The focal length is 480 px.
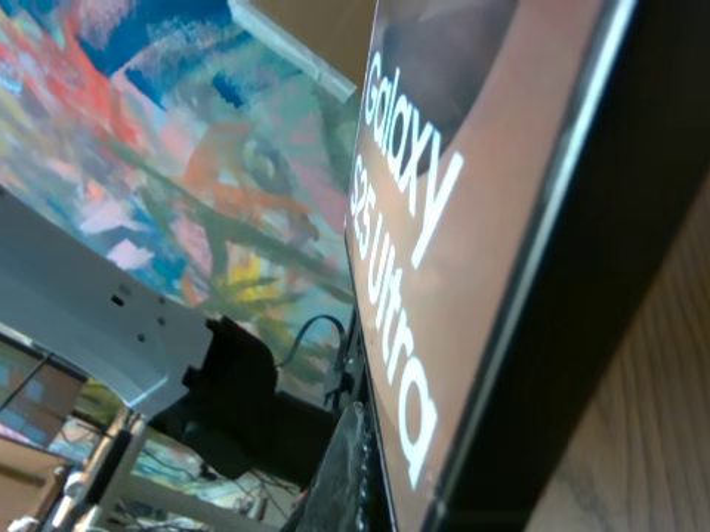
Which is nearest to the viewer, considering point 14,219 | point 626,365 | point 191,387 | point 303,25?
point 626,365

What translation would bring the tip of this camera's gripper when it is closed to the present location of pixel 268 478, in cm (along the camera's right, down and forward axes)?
(-6.8, 12.5, 26.7)

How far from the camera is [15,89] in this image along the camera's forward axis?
0.970m

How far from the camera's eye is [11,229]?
10.53 inches

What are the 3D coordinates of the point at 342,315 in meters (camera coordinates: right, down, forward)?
(-0.031, 0.131, 1.281)

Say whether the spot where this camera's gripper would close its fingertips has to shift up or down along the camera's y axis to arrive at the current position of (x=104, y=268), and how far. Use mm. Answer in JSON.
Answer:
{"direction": "up", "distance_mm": 33}

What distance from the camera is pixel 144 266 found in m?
1.331

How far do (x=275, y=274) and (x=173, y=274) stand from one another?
311mm

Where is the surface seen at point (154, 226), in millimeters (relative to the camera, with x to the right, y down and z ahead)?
(-489, -96, 1194)

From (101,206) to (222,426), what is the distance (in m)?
1.031

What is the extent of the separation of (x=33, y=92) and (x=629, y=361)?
112.8cm

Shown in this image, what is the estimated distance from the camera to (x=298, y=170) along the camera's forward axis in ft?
3.107

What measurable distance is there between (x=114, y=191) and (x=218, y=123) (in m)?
0.383

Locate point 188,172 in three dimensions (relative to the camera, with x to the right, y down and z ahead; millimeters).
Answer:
(-350, -198, 1026)

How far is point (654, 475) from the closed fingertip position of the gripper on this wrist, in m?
0.175

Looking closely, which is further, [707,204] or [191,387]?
[191,387]

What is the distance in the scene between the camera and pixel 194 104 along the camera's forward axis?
891 millimetres

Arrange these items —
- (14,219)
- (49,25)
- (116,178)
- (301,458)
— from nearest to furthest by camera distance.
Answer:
(14,219) < (301,458) < (49,25) < (116,178)

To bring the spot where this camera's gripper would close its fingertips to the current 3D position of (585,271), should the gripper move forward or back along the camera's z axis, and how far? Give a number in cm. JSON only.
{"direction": "back", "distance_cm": 5.2}

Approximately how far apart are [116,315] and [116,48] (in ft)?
2.413

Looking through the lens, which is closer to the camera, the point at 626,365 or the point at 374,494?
the point at 374,494

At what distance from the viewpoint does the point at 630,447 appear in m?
0.216

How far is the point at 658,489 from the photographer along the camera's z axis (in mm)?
197

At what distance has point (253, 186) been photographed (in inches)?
39.89

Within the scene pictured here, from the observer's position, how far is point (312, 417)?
1.252ft

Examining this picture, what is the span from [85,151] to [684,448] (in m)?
1.163

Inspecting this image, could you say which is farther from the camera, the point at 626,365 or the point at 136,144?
the point at 136,144
